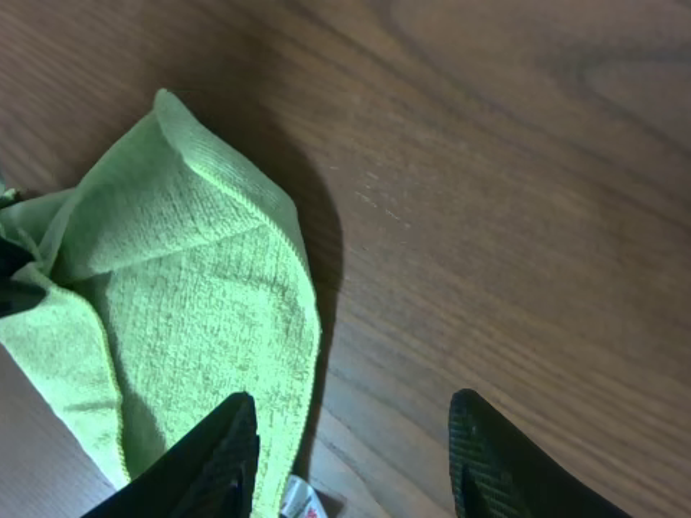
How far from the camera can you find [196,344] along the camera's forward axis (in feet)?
0.863

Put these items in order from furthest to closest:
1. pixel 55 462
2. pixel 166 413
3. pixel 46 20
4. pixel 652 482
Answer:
pixel 46 20 → pixel 55 462 → pixel 166 413 → pixel 652 482

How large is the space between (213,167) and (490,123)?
0.465ft

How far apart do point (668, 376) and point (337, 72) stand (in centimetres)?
22.3

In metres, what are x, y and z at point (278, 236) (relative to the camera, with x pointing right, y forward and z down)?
(-0.033, 0.234, -0.011)

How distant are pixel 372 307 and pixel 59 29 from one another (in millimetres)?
281

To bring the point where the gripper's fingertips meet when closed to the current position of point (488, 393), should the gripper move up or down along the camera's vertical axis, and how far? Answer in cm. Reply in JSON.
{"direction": "down", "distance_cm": 3.1}

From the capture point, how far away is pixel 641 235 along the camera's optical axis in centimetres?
21.6

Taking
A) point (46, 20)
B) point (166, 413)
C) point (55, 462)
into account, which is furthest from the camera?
point (46, 20)

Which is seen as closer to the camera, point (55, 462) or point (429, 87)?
point (429, 87)

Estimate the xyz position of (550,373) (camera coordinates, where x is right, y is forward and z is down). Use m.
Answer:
(0.098, 0.222, 0.055)

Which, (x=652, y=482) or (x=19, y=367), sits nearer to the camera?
(x=652, y=482)

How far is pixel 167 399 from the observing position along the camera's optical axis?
0.266 meters

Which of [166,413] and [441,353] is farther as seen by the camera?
[166,413]

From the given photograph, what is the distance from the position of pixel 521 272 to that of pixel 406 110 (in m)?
0.103

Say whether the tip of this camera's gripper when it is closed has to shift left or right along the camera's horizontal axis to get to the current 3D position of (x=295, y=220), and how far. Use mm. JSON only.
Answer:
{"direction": "left", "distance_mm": 26}

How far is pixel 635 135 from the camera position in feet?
0.718

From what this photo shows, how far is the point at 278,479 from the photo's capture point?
0.815 ft

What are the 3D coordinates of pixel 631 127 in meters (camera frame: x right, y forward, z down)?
(0.136, 0.220, -0.063)

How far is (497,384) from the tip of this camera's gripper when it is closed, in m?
0.154

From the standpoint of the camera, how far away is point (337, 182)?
0.255 metres

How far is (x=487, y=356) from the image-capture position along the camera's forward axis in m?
0.230

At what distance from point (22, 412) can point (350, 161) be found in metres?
0.263

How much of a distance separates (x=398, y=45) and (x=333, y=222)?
4.01 inches

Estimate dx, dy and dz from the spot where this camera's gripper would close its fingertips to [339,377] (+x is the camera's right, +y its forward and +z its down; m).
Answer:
(-0.004, 0.153, 0.028)

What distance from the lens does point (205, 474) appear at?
64mm

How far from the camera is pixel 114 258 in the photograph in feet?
0.881
